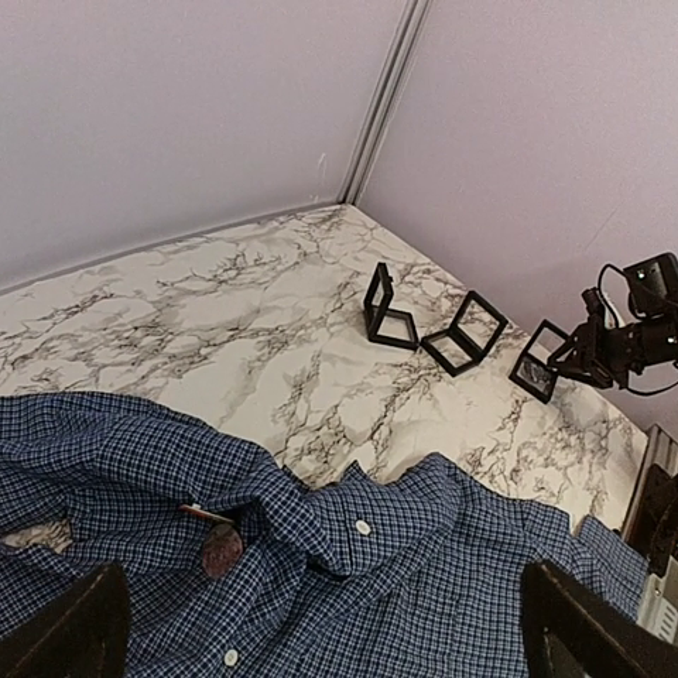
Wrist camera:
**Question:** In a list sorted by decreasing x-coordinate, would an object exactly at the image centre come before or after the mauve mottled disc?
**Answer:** Before.

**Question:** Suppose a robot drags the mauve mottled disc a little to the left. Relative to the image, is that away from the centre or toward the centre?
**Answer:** Away from the centre.

